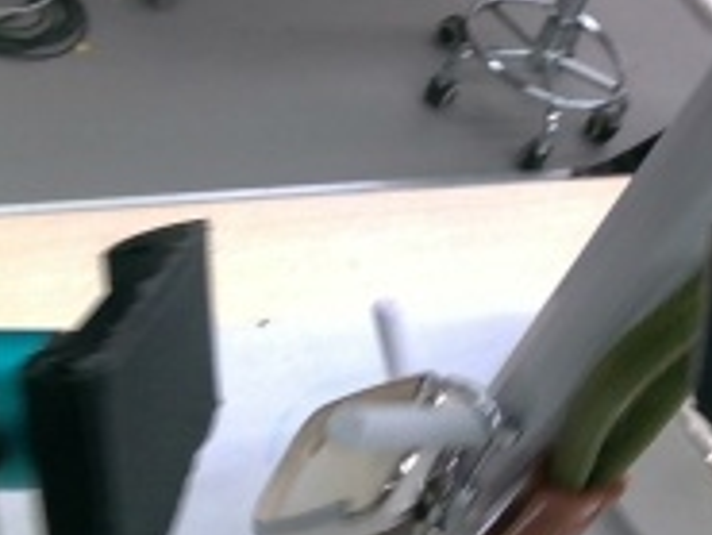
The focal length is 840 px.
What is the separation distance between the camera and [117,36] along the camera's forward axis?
4.702 ft

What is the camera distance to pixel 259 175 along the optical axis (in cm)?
131.7

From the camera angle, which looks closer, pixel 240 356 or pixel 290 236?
pixel 240 356

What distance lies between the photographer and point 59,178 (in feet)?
3.97

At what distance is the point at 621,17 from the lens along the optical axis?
6.352 feet

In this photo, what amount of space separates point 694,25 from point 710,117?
6.994 feet

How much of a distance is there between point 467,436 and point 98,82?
4.286 ft

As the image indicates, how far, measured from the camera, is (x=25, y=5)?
4.620 feet

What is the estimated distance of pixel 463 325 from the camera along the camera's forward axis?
0.37 metres

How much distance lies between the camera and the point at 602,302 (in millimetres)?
139

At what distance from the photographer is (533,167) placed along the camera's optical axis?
149.9 centimetres

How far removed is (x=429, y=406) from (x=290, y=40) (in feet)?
4.83

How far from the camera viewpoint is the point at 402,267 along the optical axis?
40.7cm

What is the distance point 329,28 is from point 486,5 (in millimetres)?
372

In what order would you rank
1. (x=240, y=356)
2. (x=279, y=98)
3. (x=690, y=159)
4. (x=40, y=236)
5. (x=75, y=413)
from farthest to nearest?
(x=279, y=98) → (x=40, y=236) → (x=240, y=356) → (x=690, y=159) → (x=75, y=413)

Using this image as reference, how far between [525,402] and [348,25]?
61.36 inches

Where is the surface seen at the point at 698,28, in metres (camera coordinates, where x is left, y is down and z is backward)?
(-0.841, -0.586, -2.005)

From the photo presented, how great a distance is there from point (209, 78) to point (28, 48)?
11.46 inches

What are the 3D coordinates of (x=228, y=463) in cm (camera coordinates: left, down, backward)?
(4.5, 7.0, -30.4)

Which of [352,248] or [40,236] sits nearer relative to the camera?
[40,236]

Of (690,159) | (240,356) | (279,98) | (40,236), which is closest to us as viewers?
(690,159)

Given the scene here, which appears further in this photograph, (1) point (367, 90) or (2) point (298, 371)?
(1) point (367, 90)

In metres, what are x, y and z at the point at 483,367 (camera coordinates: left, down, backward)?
(-0.055, 0.043, -0.358)
